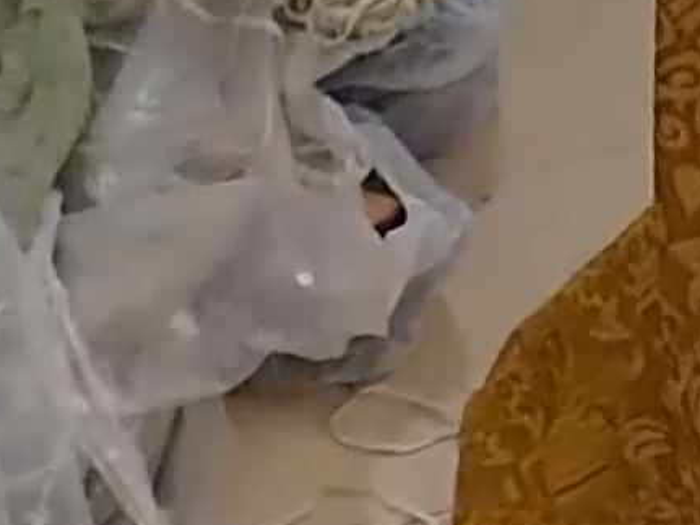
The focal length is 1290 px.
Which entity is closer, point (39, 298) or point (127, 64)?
point (39, 298)

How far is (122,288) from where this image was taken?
812 mm

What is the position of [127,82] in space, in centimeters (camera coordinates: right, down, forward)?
(-16.5, -13.4, 94.8)

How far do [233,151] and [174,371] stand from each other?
17.3cm

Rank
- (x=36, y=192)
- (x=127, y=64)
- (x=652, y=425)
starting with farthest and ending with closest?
1. (x=127, y=64)
2. (x=36, y=192)
3. (x=652, y=425)

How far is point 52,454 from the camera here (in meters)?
0.77

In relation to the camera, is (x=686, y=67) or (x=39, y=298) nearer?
(x=686, y=67)

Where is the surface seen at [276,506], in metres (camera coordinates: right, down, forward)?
(-0.049, 0.163, 0.865)

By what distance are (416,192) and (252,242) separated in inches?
6.19

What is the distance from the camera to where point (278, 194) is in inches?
33.04

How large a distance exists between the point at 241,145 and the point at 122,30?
19.0 centimetres

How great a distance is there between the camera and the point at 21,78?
0.91m

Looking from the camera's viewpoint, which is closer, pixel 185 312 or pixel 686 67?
pixel 686 67

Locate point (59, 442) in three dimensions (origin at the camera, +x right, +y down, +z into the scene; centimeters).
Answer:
(-17.8, 11.1, 77.9)

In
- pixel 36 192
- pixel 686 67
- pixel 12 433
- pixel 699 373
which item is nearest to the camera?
pixel 686 67

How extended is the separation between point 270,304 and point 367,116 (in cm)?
24.5

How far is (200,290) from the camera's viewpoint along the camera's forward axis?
0.82m

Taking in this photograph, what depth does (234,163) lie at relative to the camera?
889mm

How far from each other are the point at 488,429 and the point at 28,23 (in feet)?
2.11

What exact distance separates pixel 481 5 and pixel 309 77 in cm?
18.1

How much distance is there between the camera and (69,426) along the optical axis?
783 mm

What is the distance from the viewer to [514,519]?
44.0cm

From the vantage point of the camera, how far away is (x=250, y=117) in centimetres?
93.5
